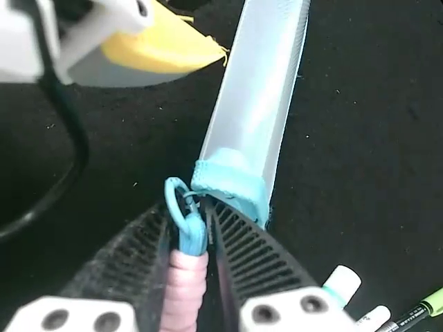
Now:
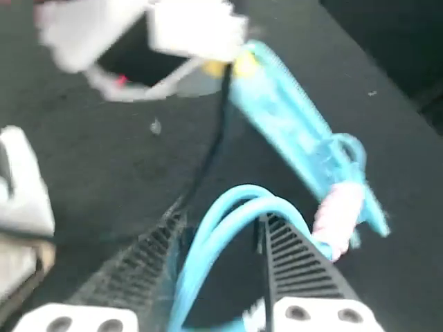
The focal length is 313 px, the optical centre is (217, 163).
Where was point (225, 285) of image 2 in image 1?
hidden
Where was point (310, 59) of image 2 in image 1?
out of view
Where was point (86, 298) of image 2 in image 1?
on the gripper
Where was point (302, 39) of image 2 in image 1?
out of view
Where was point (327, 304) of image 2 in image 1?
on the gripper
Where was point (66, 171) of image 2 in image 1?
out of view
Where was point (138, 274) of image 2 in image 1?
on the gripper
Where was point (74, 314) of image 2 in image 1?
on the gripper
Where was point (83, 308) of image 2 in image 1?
on the gripper
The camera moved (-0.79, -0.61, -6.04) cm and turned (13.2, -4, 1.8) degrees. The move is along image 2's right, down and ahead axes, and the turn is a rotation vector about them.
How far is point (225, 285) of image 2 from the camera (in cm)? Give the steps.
In image 1: hidden, so can't triangulate
Depth ≈ 26.7 cm
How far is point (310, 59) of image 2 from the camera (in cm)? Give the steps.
In image 1: out of view, so can't triangulate
Depth ≈ 42.2 cm
